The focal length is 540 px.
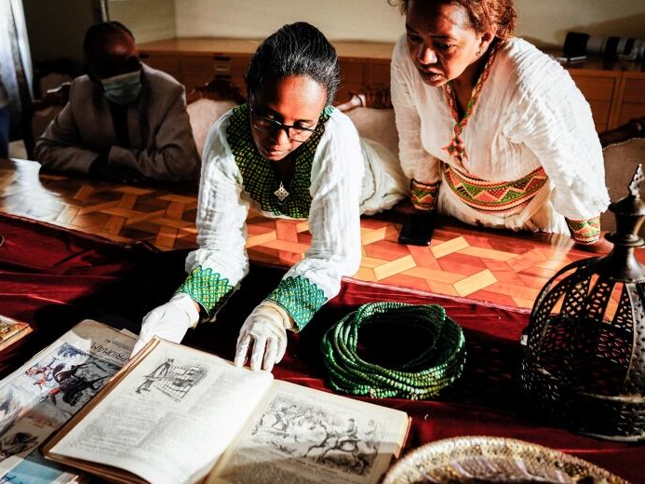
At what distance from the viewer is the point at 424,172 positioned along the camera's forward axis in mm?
1394

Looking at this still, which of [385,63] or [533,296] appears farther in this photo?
[385,63]

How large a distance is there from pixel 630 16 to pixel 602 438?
278 centimetres

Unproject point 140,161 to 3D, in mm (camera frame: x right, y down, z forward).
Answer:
(-584, -258, 1738)

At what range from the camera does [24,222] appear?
1.34 meters

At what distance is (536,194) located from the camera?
1.29 meters

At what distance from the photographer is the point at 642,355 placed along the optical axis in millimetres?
634

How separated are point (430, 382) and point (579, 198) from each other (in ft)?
2.05

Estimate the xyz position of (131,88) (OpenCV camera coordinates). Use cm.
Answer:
(-62, -50, 176)

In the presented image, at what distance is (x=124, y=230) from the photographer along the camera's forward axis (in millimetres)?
1333

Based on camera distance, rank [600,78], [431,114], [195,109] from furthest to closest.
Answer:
1. [600,78]
2. [195,109]
3. [431,114]

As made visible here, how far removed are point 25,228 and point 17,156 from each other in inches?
91.2

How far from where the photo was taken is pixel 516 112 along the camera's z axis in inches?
42.9

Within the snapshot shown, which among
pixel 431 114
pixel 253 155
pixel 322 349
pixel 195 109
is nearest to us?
pixel 322 349

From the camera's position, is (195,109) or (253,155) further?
(195,109)

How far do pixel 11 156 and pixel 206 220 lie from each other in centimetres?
282

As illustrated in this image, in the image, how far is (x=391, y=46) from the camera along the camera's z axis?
10.5 feet

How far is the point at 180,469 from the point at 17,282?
0.68 m

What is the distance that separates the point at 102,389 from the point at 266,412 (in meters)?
0.22

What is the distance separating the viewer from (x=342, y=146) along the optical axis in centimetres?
98

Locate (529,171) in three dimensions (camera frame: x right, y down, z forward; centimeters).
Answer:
(48, -16, 124)

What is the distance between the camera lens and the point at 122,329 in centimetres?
91

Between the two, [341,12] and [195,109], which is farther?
[341,12]
